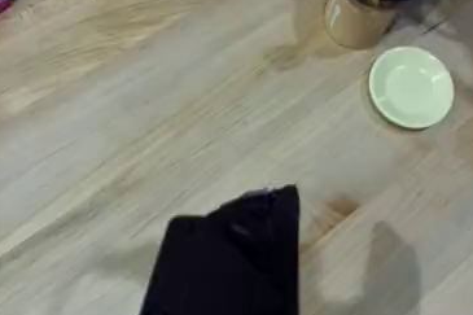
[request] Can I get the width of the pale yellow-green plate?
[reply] 79 millimetres
